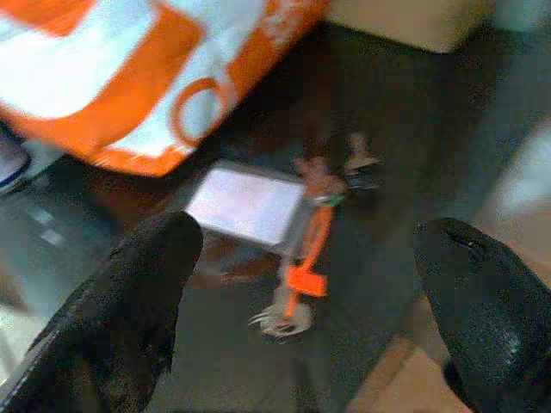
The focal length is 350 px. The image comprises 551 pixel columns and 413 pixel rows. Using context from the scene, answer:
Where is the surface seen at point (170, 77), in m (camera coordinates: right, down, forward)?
(-0.077, -0.093, 0.252)

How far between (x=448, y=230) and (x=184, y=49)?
0.228m

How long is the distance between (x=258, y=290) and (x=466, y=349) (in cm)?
16.6

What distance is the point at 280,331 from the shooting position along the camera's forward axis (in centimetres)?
20.4

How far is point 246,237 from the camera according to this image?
25.0 cm

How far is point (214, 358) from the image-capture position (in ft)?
0.698

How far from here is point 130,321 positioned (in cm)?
6.3

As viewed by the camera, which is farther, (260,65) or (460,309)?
(260,65)

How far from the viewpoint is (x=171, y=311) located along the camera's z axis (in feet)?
0.264

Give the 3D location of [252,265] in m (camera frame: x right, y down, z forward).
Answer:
(-0.017, 0.040, 0.238)

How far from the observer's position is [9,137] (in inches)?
13.08

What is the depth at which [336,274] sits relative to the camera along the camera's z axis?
0.224 meters

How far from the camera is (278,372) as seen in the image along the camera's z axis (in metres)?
0.202

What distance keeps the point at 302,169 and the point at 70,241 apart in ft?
0.672

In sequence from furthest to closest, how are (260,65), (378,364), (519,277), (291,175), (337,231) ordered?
(260,65), (291,175), (337,231), (378,364), (519,277)

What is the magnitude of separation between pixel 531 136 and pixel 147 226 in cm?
27.9

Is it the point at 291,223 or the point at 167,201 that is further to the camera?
the point at 167,201
